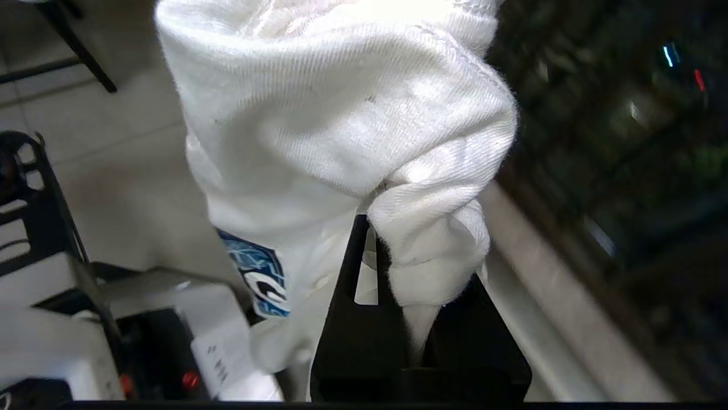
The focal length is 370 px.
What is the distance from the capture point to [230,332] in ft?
2.39

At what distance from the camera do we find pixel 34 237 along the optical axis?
1.671 feet

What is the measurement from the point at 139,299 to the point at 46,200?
0.962ft

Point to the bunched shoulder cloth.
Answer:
[426,244]

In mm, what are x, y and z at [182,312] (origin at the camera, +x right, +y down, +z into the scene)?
(-372, 213, 736)

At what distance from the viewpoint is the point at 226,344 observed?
0.72 meters

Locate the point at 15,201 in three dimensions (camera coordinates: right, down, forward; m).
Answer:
(-0.518, -0.009, 0.533)

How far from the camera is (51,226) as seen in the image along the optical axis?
20.34 inches

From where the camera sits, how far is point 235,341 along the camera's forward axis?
0.72 meters

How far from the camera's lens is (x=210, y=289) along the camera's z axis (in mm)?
754

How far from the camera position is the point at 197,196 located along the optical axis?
1.14 metres

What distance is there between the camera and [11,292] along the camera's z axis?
18.53 inches
